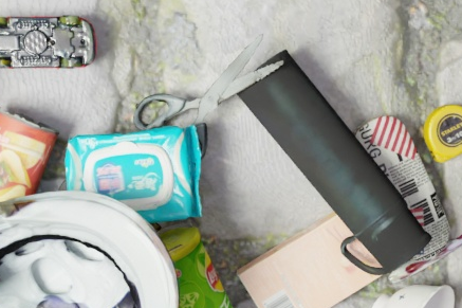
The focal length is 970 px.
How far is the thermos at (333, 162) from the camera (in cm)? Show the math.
Opposite edges: (265, 62), (411, 257)
Physical size across the view ≈ 24.9 cm
Apparent size = √((411 - 265)² + (257 - 62)²) = 244 px
Depth = focal length × physical size / apparent size = 970 × 24.9 / 244 = 99.0 cm
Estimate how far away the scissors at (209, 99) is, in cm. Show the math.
Opposite edges: (149, 128), (278, 59)
Physical size across the view ≈ 14.6 cm
Apparent size = √((278 - 149)² + (128 - 59)²) = 146 px
Depth = focal length × physical size / apparent size = 970 × 14.6 / 146 = 97.0 cm
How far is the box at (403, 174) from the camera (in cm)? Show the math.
Opposite edges: (376, 117), (436, 252)
Physical size across the view ≈ 15.8 cm
Apparent size = √((436 - 376)² + (252 - 117)²) = 148 px
Depth = focal length × physical size / apparent size = 970 × 15.8 / 148 = 103.6 cm
